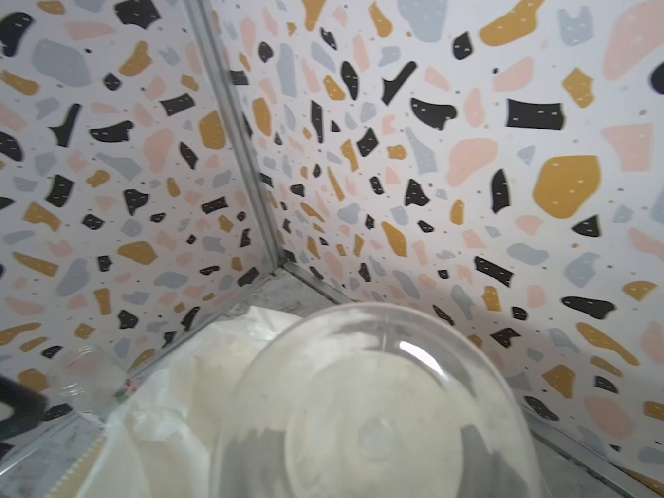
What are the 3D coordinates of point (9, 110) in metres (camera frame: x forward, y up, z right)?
(0.492, 0.170, -0.425)

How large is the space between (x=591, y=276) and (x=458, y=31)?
0.270 m

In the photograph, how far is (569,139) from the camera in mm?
280

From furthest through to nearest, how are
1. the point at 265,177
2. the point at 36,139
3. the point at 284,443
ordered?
the point at 265,177, the point at 36,139, the point at 284,443

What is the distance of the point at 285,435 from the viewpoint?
7.3 centimetres

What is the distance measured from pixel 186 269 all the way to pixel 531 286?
0.643 metres

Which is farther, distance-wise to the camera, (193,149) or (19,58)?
(193,149)

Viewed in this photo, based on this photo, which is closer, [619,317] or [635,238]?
[635,238]

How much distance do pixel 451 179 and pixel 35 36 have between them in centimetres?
57.1

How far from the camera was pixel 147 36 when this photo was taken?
55.5 centimetres

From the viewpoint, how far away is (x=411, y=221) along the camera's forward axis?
47.3cm

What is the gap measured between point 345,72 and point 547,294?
1.193 ft

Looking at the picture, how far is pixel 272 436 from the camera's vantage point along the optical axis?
0.237ft

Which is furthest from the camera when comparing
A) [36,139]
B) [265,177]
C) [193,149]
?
[265,177]

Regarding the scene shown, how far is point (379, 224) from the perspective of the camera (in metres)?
0.527

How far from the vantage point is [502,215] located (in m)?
0.363

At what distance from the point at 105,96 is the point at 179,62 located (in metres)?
0.125

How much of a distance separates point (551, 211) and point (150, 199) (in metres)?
0.638

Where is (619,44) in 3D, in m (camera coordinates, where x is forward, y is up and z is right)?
(0.230, 0.144, 0.219)

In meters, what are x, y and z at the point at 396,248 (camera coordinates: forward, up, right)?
(0.525, 0.000, 0.108)

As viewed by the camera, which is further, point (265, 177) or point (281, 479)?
point (265, 177)

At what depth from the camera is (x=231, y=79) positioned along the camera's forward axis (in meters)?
0.628

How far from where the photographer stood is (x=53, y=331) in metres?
0.601
